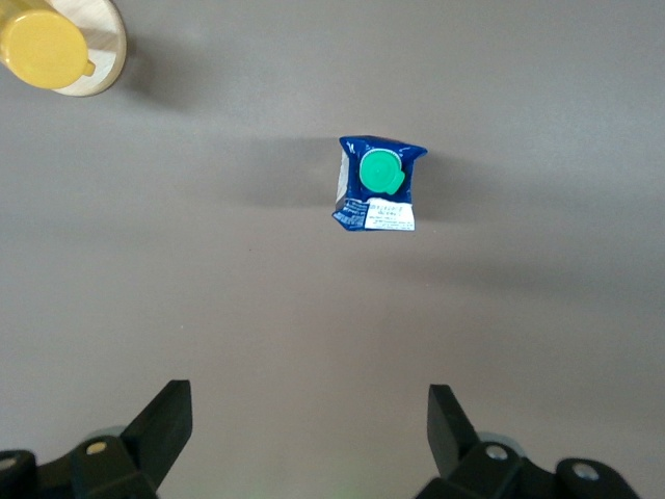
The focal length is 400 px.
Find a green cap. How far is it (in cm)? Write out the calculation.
Location: (381, 176)
Edges: (359, 168), (404, 174)
Size in the image = √((404 - 359)² + (174 - 168)²) = 45 px
Physical size ≈ 3.5 cm
Depth = focal length · physical size / size in the image = 400 · 3.5 / 45 = 31.1 cm
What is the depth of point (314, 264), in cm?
53.4
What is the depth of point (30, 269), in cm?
55.4
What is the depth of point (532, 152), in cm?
48.3
